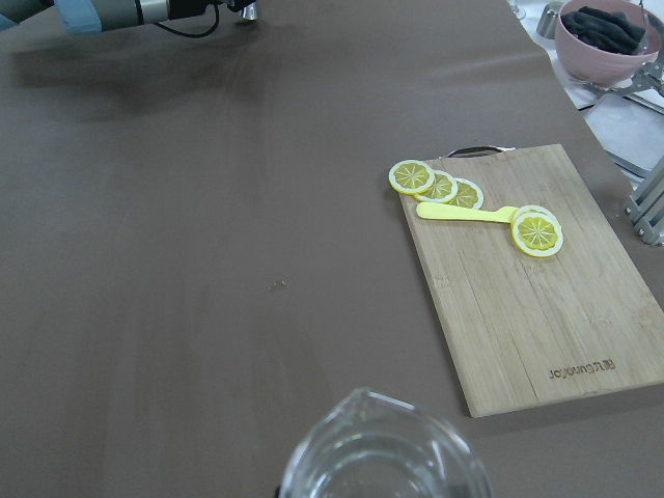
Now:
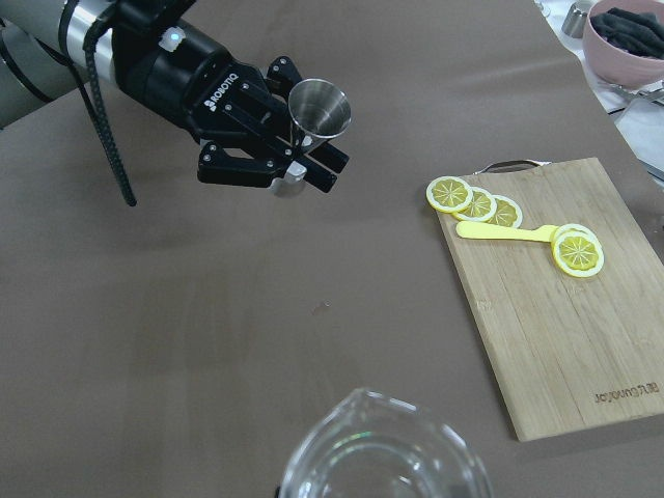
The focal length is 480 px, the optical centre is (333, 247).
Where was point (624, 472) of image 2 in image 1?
[577, 449]
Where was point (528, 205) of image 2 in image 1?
[490, 188]
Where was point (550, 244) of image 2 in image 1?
[509, 225]
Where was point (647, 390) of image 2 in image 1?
[603, 367]
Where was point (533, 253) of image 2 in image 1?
[493, 234]
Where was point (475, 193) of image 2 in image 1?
[437, 176]
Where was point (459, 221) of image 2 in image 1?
[419, 202]
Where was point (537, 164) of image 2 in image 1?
[501, 150]
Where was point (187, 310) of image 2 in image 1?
[142, 286]
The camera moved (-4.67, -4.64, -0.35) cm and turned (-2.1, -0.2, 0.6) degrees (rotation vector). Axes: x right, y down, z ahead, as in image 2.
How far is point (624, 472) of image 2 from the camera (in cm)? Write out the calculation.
Same point in image 1: (577, 449)
Lens distortion: small
Corrected for the turn = (577, 449) rotated by (2.1, 0.2, -0.6) degrees = (578, 426)
Parallax in x = 578 - 624 = -46 px
Pixels from centre = 578 - 333 = 245 px
Depth = (focal length * move right - pixels from centre * move ahead) / parallax = (480 * (-4.67) - 245 * (-0.35)) / (-46) = (-2241.6 - (-85.75)) / (-46) = -2155.85 / (-46) = 46.9 cm
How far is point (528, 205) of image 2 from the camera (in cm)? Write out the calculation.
Same point in image 1: (490, 188)
Lens distortion: small
Corrected for the turn = (490, 188) rotated by (2.1, 0.2, -0.6) degrees = (492, 168)
Parallax in y = 168 - 205 = -37 px
Pixels from centre = 168 - 247 = -79 px
Depth = (focal length * move down - pixels from centre * move ahead) / parallax = (480 * (-4.64) - (-79) * (-0.35)) / (-37) = (-2227.2 - 27.65) / (-37) = -2254.85 / (-37) = 60.9 cm
